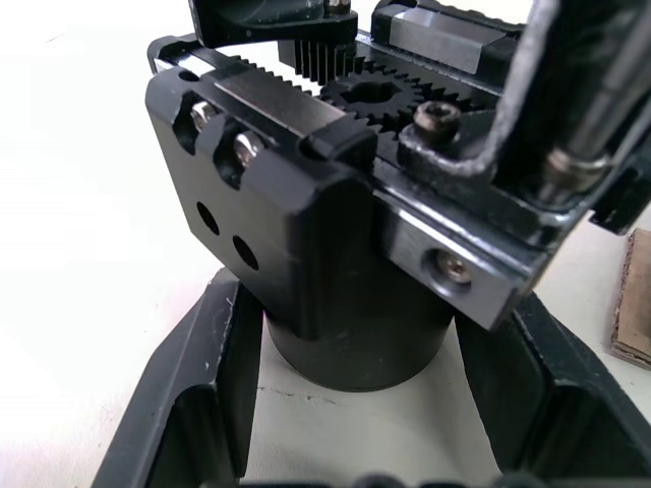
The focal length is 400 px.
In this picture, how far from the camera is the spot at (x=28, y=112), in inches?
Around 6.7 in.
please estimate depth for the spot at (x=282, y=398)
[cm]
Around 9.2 cm.
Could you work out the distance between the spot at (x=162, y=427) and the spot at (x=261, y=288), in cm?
Around 2.3 cm.
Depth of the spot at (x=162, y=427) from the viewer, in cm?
Around 5.2 cm.
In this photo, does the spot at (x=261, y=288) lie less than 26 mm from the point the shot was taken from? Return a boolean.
False
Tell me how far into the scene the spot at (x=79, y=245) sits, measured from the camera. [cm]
Around 12.0 cm.
